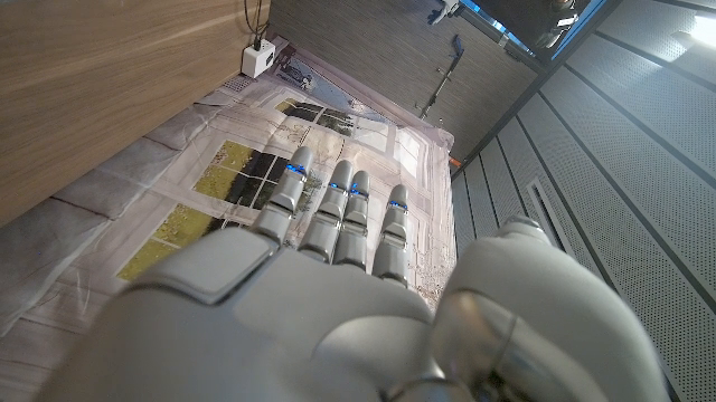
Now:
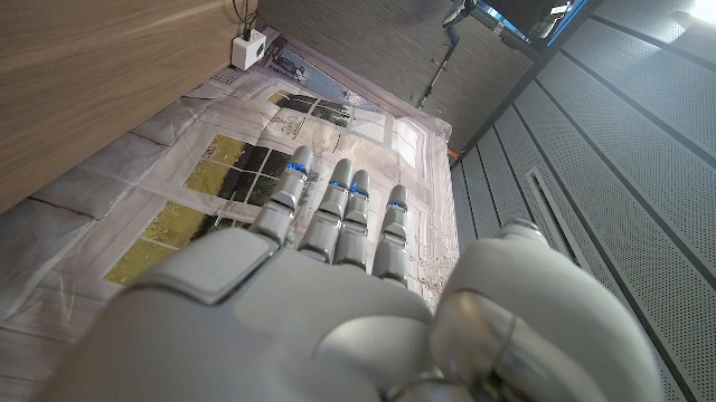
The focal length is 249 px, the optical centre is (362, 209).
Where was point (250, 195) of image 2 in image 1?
[255, 201]
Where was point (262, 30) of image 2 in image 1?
[272, 40]
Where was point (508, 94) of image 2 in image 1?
[511, 105]
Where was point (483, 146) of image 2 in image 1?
[486, 156]
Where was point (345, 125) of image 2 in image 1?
[349, 134]
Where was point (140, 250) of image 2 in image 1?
[151, 250]
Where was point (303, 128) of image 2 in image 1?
[308, 137]
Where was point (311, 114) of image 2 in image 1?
[317, 123]
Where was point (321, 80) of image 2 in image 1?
[327, 89]
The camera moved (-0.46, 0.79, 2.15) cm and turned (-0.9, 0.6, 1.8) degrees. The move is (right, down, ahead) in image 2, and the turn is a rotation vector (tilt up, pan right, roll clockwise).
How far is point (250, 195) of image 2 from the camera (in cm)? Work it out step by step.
Same point in image 1: (255, 201)
Lens distortion: small
Corrected for the turn = (255, 201) rotated by (0.9, -0.6, -1.8) degrees = (252, 200)
Shift in y = 200 − 195 = 5 px, too small to triangulate
Estimated depth ≈ 52.6 cm
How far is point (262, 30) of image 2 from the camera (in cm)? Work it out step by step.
Same point in image 1: (272, 40)
Lens distortion: small, but non-square pixels can throw off triangulation
Estimated depth ≈ 95.9 cm
